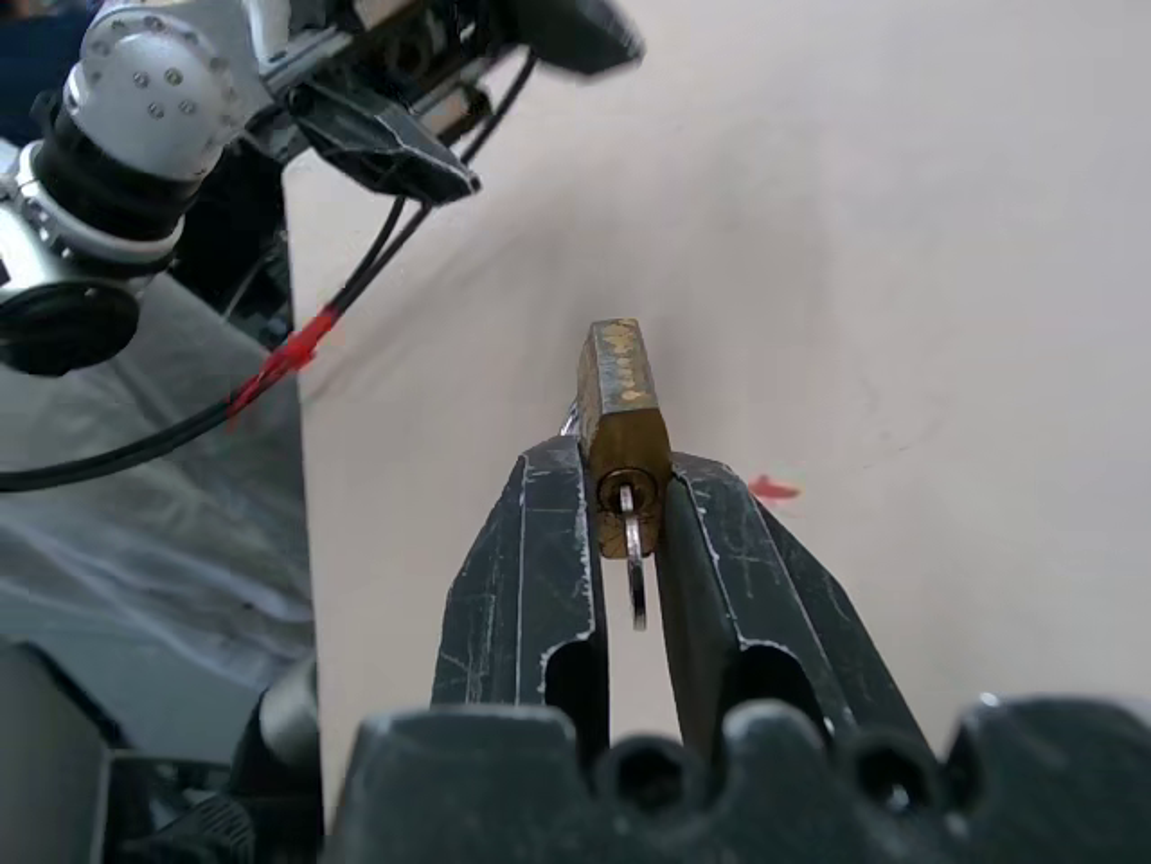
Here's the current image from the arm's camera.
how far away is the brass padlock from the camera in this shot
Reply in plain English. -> I'd say 0.087 metres.
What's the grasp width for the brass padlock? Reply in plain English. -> 0.011 metres wide.
